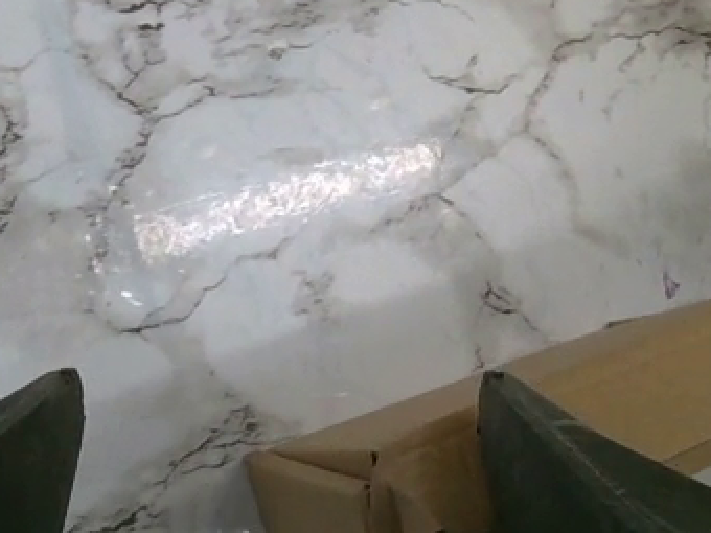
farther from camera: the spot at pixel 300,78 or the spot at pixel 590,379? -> spot at pixel 300,78
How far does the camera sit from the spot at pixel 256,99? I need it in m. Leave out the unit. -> 0.239
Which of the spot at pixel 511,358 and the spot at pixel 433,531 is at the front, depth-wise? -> spot at pixel 433,531
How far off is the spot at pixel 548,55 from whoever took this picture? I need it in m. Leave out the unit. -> 0.282
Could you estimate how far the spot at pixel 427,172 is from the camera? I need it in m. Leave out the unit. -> 0.257
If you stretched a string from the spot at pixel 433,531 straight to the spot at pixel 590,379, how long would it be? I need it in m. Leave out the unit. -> 0.047
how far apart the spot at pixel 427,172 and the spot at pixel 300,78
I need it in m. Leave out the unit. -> 0.049
